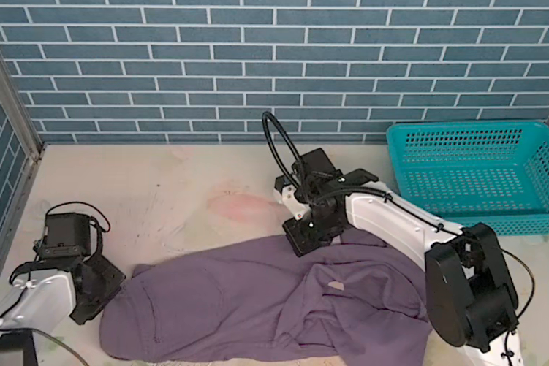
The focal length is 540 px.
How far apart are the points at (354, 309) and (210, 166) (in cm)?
46.0
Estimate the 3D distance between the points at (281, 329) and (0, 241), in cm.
63.8
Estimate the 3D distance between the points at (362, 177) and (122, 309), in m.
0.440
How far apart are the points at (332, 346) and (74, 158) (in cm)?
72.6
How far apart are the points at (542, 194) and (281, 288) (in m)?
0.594
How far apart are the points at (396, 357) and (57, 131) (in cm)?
88.6
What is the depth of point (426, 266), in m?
0.623
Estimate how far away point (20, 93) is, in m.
1.157
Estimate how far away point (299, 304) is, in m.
0.932
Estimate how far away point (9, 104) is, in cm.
115.6
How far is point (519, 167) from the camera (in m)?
1.190
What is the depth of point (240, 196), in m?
1.147
